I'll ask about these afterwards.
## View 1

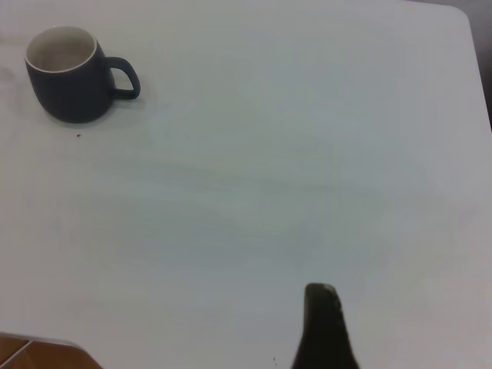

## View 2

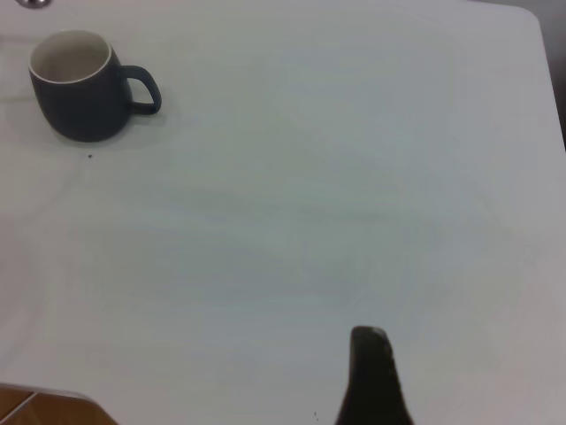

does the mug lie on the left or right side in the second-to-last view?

left

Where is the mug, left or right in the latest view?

left

